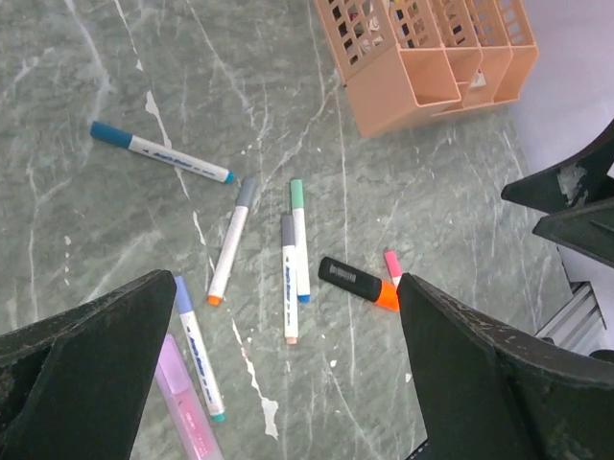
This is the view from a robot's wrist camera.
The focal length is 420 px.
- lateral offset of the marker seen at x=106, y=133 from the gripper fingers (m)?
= left 0.151
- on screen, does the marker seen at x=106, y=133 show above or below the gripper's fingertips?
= above
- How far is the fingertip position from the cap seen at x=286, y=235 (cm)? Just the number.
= 25.7
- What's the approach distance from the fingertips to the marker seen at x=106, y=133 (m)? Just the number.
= 0.186
